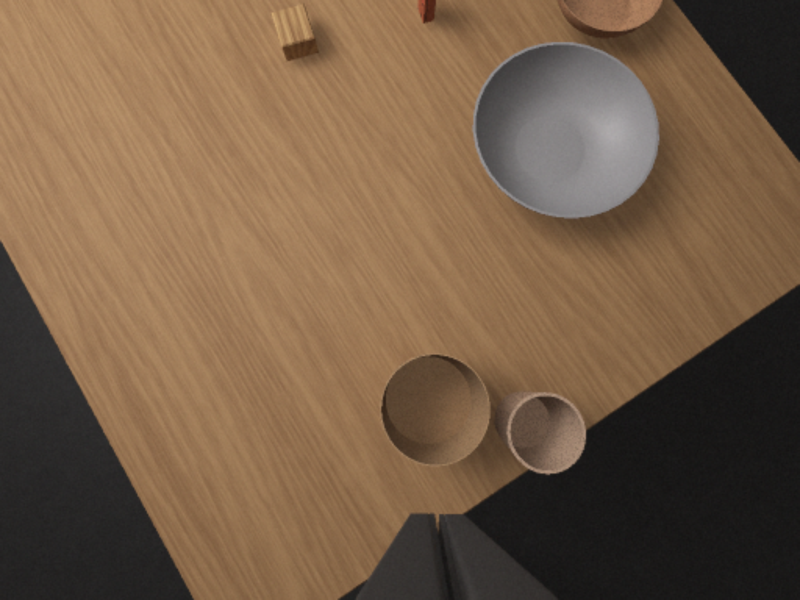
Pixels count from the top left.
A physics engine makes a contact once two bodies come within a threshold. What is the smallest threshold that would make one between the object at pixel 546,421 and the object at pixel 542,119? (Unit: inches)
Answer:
6.9 inches
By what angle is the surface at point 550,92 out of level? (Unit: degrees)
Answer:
33°
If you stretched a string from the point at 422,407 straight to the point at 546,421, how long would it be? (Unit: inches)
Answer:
5.2 inches
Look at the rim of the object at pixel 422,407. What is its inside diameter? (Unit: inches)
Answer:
3.7 inches
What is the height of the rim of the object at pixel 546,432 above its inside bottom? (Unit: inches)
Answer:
2.7 inches
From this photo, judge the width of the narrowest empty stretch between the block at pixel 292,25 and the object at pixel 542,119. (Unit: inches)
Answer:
7.8 inches
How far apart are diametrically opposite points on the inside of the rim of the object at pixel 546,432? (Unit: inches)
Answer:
2.6 inches
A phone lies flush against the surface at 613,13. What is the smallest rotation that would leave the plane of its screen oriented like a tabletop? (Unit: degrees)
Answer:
0°
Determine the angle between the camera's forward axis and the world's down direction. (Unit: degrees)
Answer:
7°
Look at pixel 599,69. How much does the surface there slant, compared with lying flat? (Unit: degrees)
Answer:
60°
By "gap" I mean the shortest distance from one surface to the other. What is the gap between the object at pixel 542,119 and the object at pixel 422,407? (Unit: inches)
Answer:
6.7 inches
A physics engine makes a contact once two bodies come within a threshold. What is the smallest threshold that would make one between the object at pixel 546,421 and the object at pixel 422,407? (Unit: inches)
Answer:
0.8 inches
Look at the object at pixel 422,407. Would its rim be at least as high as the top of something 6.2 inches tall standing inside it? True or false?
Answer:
false
